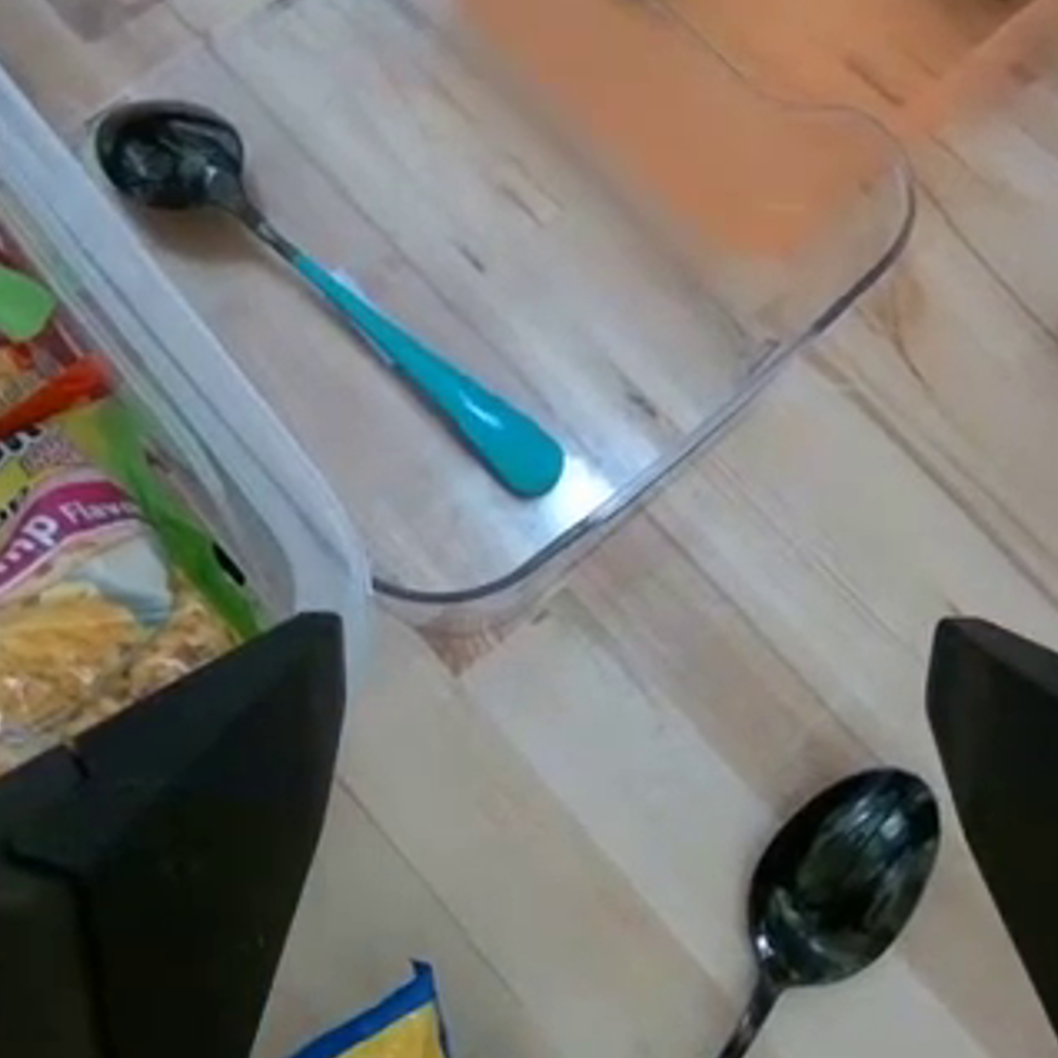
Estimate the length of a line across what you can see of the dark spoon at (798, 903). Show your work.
Real size ≈ 3.9 cm
Endpoints: (757, 862), (863, 968)
Size in pixels = √((863 - 757)² + (968 - 862)²) = 150 px
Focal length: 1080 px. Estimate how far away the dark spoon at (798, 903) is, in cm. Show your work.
Depth = focal length · real size / size in pixels = 1080 · 3.9 / 150 = 28.1 cm
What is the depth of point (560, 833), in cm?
31.1
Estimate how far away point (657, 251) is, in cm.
37.3
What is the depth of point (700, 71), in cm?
39.9
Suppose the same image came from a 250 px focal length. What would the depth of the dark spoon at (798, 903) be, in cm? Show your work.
Depth = focal length · real size / size in pixels = 250 · 3.9 / 150 = 6.5 cm
